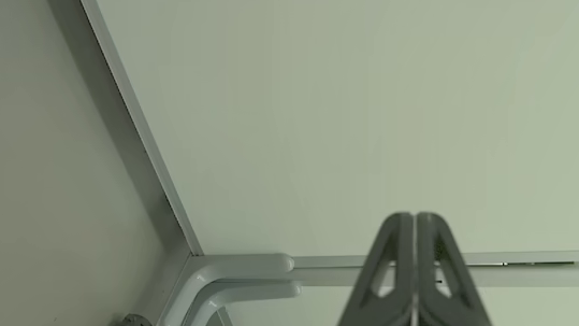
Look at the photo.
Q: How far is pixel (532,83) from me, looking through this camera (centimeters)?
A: 65.0
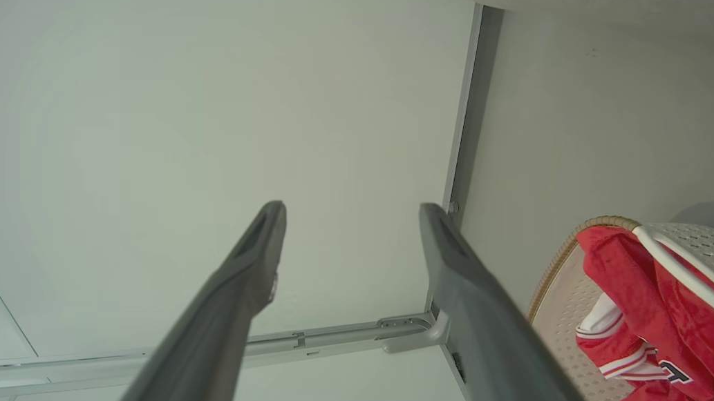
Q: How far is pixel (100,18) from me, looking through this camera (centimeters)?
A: 56.7
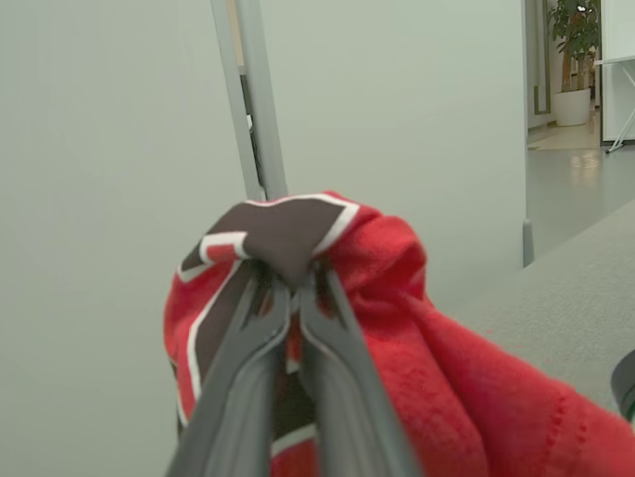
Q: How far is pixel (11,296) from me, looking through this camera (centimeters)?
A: 52.0
